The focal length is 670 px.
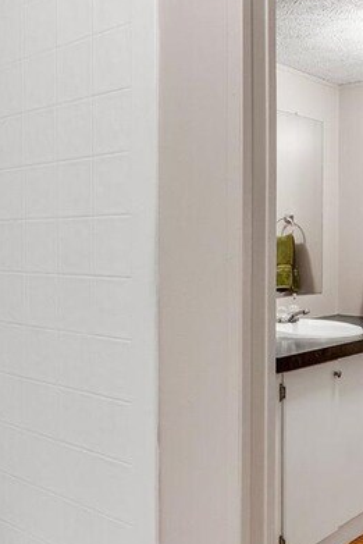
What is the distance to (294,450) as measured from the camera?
2256mm

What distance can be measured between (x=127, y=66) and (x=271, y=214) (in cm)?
36

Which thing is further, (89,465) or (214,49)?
(89,465)

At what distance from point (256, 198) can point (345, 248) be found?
262 centimetres

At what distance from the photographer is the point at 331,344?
7.84ft

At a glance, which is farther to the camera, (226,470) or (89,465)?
(89,465)

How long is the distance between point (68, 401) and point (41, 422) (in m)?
0.10

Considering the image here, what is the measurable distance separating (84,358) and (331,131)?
2.65 metres

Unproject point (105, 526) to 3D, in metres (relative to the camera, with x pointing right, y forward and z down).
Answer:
(-0.14, 1.18, 0.45)

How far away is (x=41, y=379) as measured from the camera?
1.31m

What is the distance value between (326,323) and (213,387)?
204 centimetres

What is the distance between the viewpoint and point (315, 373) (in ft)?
7.69

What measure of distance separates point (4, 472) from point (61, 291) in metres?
0.43

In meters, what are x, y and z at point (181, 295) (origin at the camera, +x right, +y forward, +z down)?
(0.00, 1.06, 0.04)

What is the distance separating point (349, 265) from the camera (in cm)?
352

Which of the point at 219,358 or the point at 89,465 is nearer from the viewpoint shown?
the point at 219,358

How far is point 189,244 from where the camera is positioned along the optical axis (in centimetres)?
105

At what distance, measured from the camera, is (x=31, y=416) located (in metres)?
1.33

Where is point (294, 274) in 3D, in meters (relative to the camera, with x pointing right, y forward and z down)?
(0.54, 3.22, 0.02)

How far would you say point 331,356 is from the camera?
7.73ft

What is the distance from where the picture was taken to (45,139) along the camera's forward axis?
130cm
